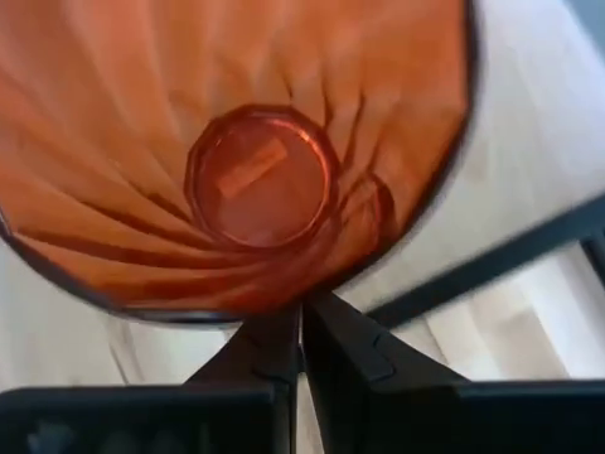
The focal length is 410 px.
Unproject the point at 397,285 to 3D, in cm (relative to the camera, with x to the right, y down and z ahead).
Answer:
(3.9, 2.4, 17.5)

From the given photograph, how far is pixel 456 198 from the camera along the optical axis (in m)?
0.178

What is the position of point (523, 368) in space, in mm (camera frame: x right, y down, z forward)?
(163, 105, 316)

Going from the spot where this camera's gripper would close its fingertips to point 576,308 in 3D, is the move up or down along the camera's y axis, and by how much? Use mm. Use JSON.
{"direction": "down", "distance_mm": 42}

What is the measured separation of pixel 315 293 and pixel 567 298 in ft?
0.983

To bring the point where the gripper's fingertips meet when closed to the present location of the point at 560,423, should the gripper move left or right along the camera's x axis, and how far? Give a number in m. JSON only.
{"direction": "right", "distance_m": 0.022}

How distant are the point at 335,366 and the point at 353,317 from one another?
0.44 inches

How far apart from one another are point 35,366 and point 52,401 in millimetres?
355

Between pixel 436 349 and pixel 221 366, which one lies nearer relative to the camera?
pixel 221 366

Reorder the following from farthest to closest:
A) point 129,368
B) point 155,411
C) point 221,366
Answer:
point 129,368, point 221,366, point 155,411

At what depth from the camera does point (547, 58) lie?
0.184m

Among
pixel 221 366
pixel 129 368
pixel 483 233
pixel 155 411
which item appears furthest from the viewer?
pixel 129 368

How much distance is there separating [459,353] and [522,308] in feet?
0.192

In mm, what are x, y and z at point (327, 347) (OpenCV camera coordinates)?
(5, 24, 81)

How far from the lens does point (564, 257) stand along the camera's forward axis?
0.325 metres

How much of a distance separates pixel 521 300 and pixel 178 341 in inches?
10.40

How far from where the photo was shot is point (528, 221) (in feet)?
0.580

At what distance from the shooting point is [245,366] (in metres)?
0.062

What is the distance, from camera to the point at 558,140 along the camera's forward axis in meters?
0.180

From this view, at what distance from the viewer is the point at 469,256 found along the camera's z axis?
17.6 centimetres

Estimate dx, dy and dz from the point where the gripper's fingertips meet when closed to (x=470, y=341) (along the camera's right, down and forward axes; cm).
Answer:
(12.4, 6.8, 20.9)

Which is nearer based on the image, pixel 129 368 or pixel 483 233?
pixel 483 233

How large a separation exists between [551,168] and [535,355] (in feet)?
0.639

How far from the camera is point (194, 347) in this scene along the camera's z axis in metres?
0.316

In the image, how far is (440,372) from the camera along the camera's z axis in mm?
65

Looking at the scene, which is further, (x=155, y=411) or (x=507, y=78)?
(x=507, y=78)

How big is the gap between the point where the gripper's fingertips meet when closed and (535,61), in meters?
0.152
